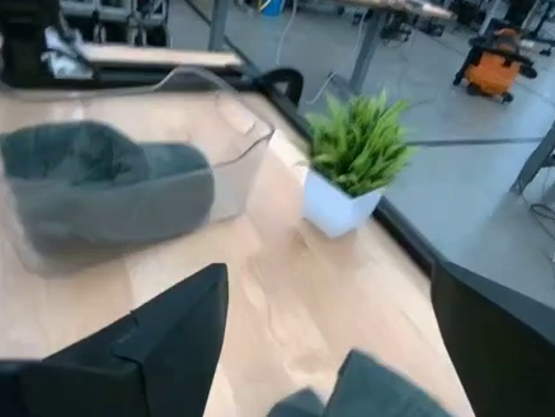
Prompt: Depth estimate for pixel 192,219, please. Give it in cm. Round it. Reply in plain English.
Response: 42 cm.

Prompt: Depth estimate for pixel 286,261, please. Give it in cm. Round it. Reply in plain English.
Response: 43 cm.

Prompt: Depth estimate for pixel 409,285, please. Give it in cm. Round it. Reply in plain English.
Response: 44 cm.

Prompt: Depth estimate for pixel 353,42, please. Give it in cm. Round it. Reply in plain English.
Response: 431 cm.

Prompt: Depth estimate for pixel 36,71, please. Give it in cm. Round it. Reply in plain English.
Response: 57 cm.

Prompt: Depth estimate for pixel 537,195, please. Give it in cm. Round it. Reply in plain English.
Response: 257 cm.

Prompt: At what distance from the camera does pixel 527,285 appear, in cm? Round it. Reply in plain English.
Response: About 185 cm from the camera.

